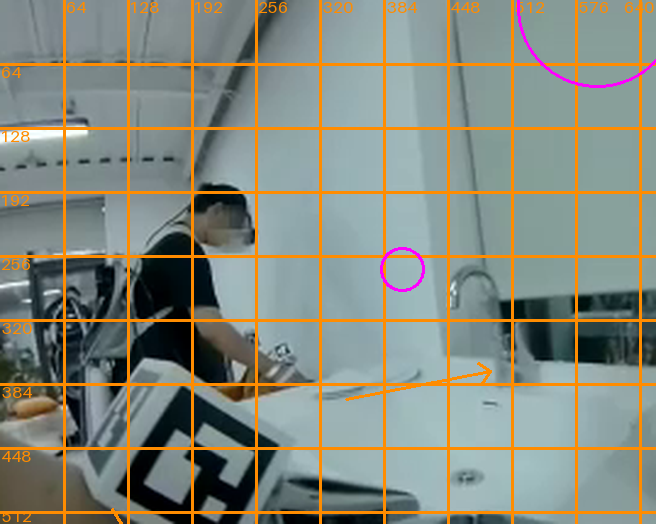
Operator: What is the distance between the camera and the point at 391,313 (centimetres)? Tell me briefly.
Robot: Depth: 112 centimetres.
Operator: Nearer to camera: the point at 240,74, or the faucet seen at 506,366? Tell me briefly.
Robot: The faucet seen at 506,366.
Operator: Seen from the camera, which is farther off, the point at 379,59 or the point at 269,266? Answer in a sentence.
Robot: The point at 269,266 is more distant.
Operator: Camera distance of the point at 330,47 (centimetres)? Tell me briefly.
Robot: 145 centimetres.
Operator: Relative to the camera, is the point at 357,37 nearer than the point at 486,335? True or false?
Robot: False
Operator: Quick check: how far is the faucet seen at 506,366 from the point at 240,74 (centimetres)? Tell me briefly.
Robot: Roughly 275 centimetres.
